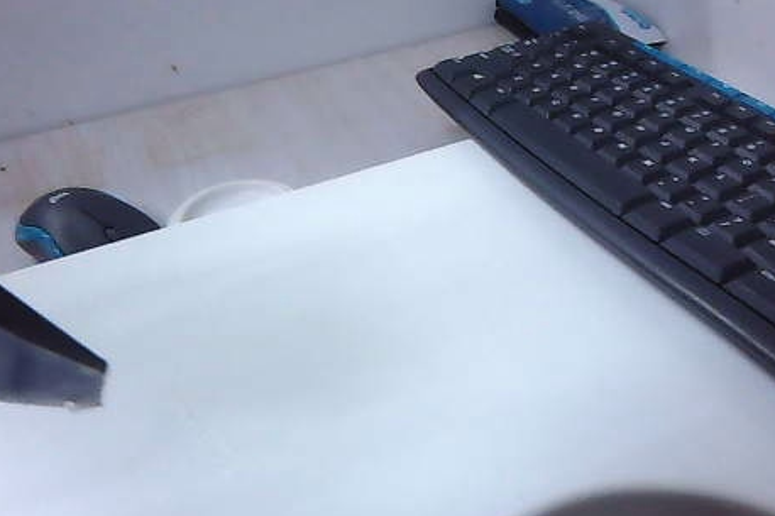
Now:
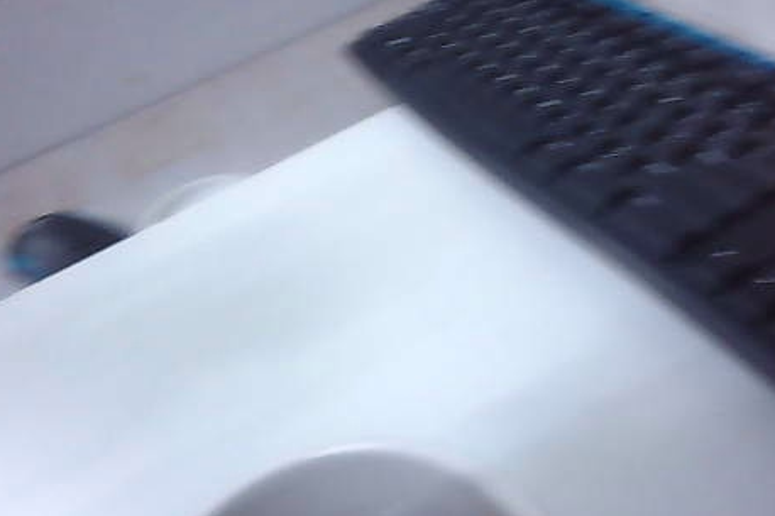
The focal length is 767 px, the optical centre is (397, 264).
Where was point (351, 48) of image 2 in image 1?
[424, 74]
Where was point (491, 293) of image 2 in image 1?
[587, 348]
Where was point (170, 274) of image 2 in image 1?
[217, 274]
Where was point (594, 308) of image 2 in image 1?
[705, 381]
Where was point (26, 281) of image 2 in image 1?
[35, 257]
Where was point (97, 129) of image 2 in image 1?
[120, 112]
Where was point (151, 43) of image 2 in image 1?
[197, 34]
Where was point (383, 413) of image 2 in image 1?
[474, 461]
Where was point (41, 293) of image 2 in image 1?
[65, 271]
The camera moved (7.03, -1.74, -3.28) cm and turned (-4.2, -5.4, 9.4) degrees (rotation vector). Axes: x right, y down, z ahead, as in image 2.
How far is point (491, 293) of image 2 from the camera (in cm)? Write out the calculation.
Same point in image 1: (587, 348)
Lens distortion: small
Without the rotation = (587, 348) rotated by (4.2, 5.4, -9.4) degrees = (672, 254)
Shift in x = 672 − 491 = 181 px
Pixels from centre = 672 − 397 = 275 px
Depth = (focal length × move right − pixels from centre × move ahead) / shift = (767 × 7.03 − 275 × (-3.28)) / 181 = (5392.01 − (-902)) / 181 = 6294.01 / 181 = 34.8 cm
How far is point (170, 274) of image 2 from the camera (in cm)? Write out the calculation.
Same point in image 1: (217, 274)
Lens distortion: small
Without the rotation = (217, 274) rotated by (4.2, 5.4, -9.4) degrees = (291, 241)
Shift in x = 291 − 170 = 121 px
Pixels from centre = 291 − 397 = -106 px
Depth = (focal length × move right − pixels from centre × move ahead) / shift = (767 × 7.03 − (-106) × (-3.28)) / 121 = (5392.01 − 347.68) / 121 = 5044.33 / 121 = 41.7 cm
